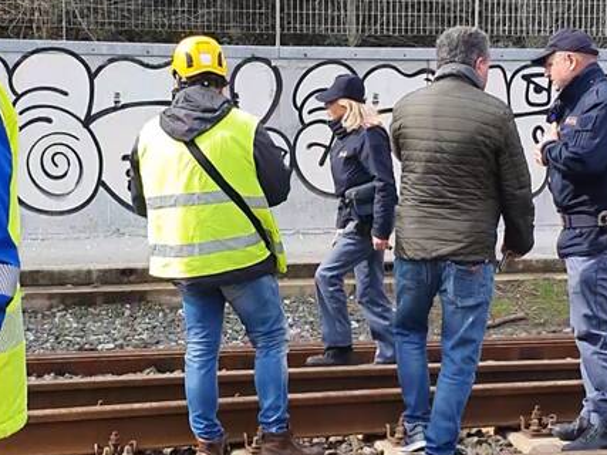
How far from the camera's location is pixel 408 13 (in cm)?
1470

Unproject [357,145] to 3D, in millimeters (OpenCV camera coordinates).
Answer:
(349, -528, 7011)

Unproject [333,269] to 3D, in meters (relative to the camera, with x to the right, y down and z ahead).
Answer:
(0.20, 0.28, 7.33)

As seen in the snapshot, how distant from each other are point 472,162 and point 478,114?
230 mm

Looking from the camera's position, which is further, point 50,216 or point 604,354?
point 50,216

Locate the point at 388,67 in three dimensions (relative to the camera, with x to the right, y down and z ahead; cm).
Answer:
(107, -200, 1359)

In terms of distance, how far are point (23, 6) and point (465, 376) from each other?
10.0 m

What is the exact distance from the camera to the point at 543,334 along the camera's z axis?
28.9 ft

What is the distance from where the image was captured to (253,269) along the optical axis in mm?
5114

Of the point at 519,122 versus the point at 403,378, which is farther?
the point at 519,122

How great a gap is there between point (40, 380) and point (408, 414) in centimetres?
247

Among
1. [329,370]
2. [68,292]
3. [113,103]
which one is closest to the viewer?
[329,370]

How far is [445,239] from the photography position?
5.16 m

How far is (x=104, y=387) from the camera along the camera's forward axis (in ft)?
20.8

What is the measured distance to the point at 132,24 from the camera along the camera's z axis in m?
13.9

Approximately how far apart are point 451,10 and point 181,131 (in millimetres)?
10409

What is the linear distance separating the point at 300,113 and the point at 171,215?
8.42 m

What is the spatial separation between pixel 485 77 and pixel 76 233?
8.62m

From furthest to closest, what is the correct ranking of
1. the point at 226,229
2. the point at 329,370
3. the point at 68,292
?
the point at 68,292
the point at 329,370
the point at 226,229

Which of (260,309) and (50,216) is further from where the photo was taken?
(50,216)

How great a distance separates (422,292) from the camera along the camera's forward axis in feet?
17.5

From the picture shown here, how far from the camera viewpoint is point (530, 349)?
770 cm

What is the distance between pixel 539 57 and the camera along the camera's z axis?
5.65m
